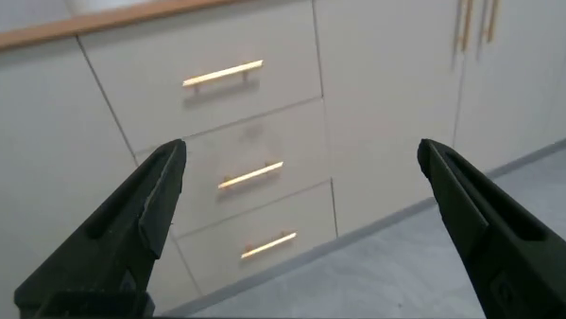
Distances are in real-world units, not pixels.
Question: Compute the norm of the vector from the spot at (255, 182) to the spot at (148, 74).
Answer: approximately 32.7 cm

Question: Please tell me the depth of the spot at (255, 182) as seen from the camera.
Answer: approximately 72.7 cm

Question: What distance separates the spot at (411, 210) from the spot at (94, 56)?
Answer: approximately 97.9 cm

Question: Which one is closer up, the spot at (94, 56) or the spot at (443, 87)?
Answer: the spot at (94, 56)

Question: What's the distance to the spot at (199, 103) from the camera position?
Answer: approximately 59.3 cm

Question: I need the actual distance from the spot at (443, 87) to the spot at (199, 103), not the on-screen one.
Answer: approximately 64.0 cm

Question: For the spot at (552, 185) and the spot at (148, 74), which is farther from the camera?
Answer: the spot at (552, 185)

